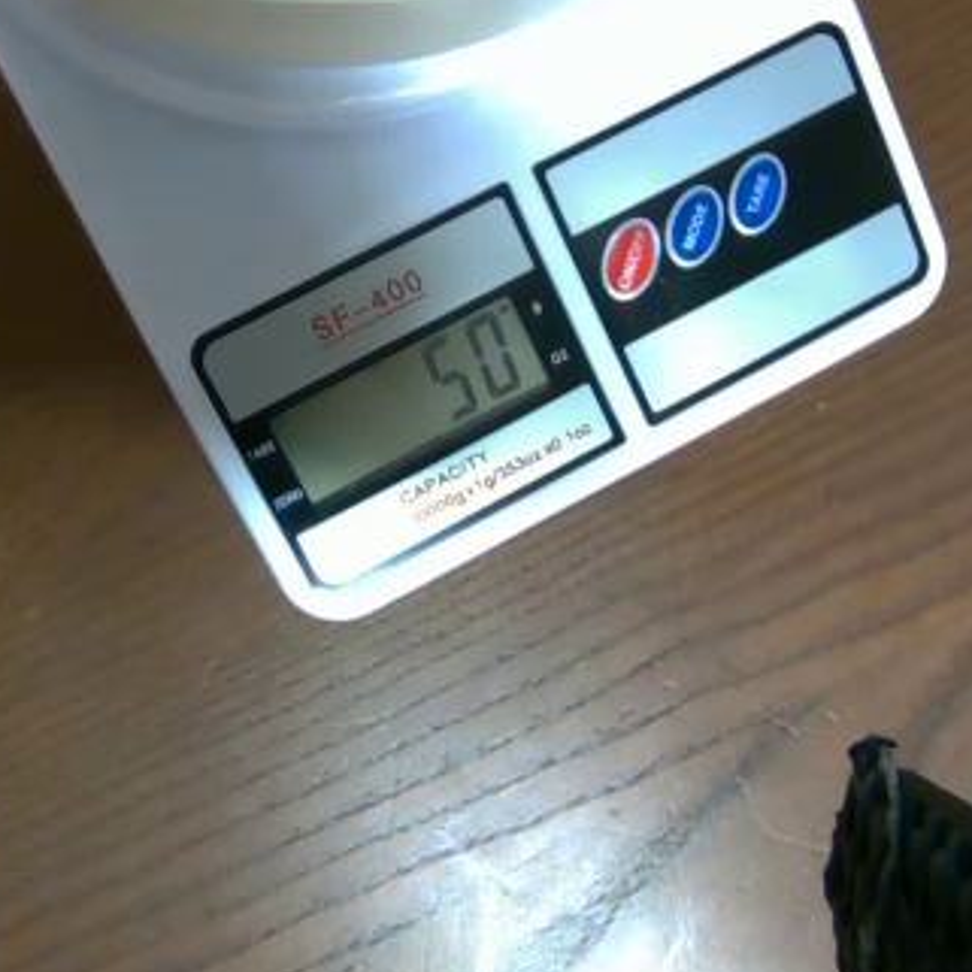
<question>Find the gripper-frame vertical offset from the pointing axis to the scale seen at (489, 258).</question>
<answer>Up 2.7 cm.</answer>
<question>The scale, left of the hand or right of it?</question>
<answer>Right.</answer>
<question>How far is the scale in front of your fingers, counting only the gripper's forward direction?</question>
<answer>Approx. 11.4 cm.</answer>
